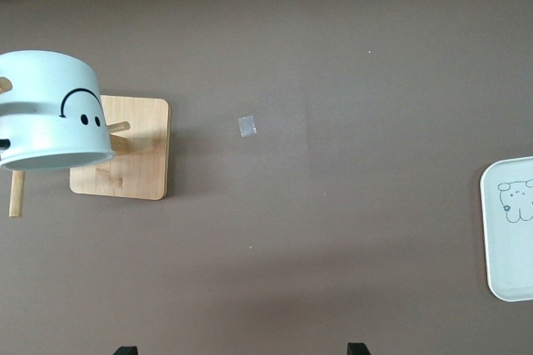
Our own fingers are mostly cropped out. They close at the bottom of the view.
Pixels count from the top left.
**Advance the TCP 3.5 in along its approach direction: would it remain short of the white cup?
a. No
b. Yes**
b.

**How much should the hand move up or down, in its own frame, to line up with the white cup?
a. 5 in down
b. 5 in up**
b.

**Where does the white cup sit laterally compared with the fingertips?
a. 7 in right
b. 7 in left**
b.

